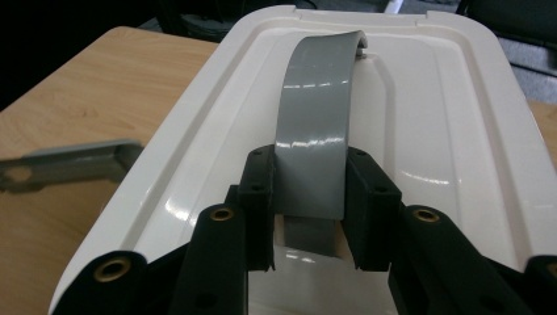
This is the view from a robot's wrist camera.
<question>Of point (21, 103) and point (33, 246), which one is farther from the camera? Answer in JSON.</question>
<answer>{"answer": "point (21, 103)"}</answer>
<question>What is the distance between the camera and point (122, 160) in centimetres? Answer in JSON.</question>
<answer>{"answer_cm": 17}</answer>
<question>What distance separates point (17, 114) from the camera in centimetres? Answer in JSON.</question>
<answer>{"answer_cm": 42}</answer>
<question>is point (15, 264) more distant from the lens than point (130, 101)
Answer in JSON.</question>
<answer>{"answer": false}</answer>
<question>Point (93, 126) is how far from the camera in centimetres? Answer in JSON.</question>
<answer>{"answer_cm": 38}</answer>
